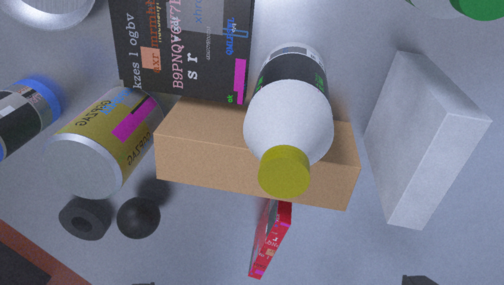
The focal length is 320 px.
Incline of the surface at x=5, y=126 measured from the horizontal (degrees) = 90°
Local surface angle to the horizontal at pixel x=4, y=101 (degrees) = 90°
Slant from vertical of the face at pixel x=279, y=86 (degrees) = 0°
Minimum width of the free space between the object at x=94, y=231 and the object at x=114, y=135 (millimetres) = 141 mm
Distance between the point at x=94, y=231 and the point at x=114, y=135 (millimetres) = 261 mm
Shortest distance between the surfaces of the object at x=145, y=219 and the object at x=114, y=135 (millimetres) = 79 mm
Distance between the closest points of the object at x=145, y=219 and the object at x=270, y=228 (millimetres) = 130 mm
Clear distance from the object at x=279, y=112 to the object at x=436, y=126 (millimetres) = 57 mm
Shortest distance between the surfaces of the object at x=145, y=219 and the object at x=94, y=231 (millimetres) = 45 mm
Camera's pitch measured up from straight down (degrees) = 34°
